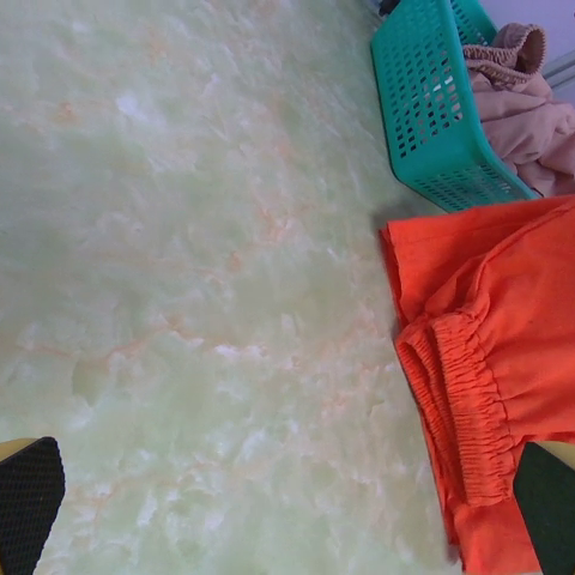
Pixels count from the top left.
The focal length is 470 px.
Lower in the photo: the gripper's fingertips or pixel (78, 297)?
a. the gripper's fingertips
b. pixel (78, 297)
a.
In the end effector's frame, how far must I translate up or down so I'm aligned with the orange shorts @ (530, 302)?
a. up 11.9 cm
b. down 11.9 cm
b.
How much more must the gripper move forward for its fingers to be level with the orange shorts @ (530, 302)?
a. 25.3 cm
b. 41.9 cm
a.
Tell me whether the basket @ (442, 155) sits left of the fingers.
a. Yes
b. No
b.
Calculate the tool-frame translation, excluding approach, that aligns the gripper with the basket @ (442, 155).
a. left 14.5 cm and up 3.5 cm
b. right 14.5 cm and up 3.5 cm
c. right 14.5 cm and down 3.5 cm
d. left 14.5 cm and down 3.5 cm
c.
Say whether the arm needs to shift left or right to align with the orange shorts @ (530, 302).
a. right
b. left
a.
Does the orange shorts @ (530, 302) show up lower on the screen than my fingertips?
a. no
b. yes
a.
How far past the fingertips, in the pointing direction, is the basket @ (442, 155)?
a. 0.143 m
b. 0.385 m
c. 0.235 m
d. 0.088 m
b.
